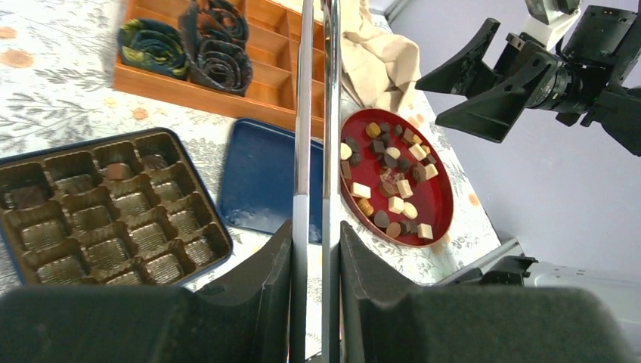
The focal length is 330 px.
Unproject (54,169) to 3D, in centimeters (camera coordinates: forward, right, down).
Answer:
(32.5, -27.0, -1.6)

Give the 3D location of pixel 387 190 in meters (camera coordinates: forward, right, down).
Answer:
(0.622, 0.125, 0.011)

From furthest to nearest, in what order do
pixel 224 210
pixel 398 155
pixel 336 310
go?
pixel 398 155 > pixel 224 210 > pixel 336 310

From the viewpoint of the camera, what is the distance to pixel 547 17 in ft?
1.11

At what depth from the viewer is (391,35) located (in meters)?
0.73

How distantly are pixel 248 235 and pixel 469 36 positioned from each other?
76.2cm

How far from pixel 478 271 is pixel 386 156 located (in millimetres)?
307

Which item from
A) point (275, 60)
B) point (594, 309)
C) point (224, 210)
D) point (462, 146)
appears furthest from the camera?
point (462, 146)

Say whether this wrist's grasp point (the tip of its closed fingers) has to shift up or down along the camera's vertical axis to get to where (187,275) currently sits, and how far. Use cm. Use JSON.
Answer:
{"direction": "down", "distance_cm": 7.7}

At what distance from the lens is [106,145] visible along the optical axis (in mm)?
356

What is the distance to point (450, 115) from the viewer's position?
0.37 meters

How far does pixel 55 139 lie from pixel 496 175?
889 millimetres

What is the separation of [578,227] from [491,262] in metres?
0.21

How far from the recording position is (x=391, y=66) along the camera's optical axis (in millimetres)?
753

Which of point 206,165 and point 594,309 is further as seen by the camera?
point 206,165

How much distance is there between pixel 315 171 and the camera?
0.56m

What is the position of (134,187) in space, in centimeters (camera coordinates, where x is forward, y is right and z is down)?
(36.0, -21.0, 0.2)

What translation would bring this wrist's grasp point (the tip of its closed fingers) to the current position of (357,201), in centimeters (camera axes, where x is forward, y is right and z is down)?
(42.9, 6.6, 1.0)

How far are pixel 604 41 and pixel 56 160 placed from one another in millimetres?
599

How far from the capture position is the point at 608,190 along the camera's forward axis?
0.67 metres

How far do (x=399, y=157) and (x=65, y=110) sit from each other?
568 millimetres

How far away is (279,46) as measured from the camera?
61.0 cm

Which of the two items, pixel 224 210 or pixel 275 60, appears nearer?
pixel 224 210

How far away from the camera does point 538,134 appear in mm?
745

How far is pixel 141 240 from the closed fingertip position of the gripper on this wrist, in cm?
27.1

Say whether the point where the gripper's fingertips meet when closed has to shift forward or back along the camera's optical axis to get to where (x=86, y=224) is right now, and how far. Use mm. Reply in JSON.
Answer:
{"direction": "forward", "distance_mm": 172}

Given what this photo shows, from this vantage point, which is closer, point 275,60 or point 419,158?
point 275,60
